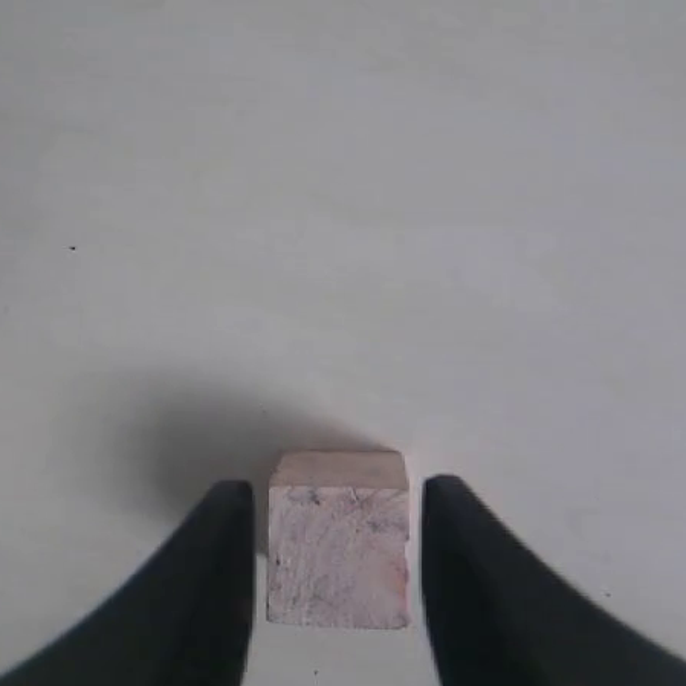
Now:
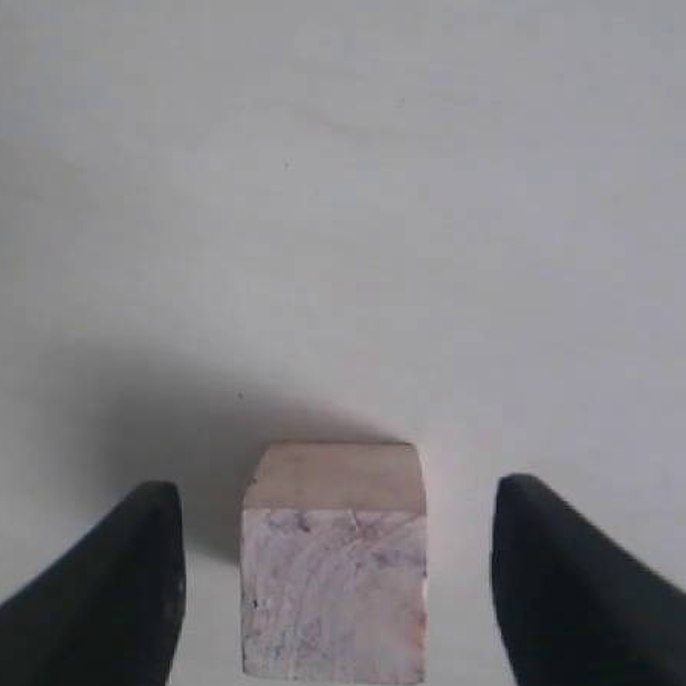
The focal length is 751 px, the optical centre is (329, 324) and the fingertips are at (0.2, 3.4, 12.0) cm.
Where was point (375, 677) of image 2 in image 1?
[369, 622]
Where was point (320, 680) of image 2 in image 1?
[326, 625]
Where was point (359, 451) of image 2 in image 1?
[356, 455]
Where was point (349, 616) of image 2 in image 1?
[349, 572]
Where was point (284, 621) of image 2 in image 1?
[300, 576]
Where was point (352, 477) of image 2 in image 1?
[351, 468]
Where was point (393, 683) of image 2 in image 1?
[383, 627]
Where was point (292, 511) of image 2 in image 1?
[307, 488]
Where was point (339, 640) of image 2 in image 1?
[342, 592]
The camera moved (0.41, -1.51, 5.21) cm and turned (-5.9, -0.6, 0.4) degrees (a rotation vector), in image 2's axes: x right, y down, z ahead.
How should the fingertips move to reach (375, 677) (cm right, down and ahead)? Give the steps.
Match in image 1: (369, 622)
Lens distortion: small
Corrected for the turn = (369, 622) rotated by (5.9, 0.6, -0.4) degrees = (377, 536)
Disparity in y = 536 - 677 = -141 px
Pixels from centre = 536 - 324 = 212 px
Depth = (focal length · move down - pixels from centre · move ahead) / disparity = (751 · (-1.51) - 212 · 5.21) / (-141) = (-1134.01 - 1104.52) / (-141) = -2238.53 / (-141) = 15.9 cm
Right of the camera = (x - centre x) · depth / focal length = (375 - 329) · 15.9 / 751 = 1.0 cm
Down from the camera = (y - centre y) · depth / focal length = (677 - 324) · 15.9 / 751 = 7.5 cm
From the fingertips = (right, down, depth) - fingertips = (1.0, 7.5, 15.9) - (0.2, 3.4, 12.0) = (0.8, 4.1, 3.9) cm
Between the fingers? no
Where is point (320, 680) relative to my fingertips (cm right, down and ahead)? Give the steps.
Match in image 1: (326, 625)
Lens distortion: small
Corrected for the turn = (326, 625) rotated by (5.9, 0.6, -0.4) degrees = (336, 538)
Disparity in y = 538 - 680 = -142 px
Pixels from centre = 538 - 324 = 214 px
Depth = (focal length · move down - pixels from centre · move ahead) / disparity = (751 · (-1.51) - 214 · 5.21) / (-142) = (-1134.01 - 1114.94) / (-142) = -2248.95 / (-142) = 15.8 cm
Right of the camera = (x - centre x) · depth / focal length = (320 - 329) · 15.8 / 751 = -0.2 cm
Down from the camera = (y - centre y) · depth / focal length = (680 - 324) · 15.8 / 751 = 7.5 cm
From the fingertips = (right, down, depth) - fingertips = (-0.2, 7.5, 15.8) - (0.2, 3.4, 12.0) = (-0.4, 4.1, 3.8) cm
Between the fingers? no
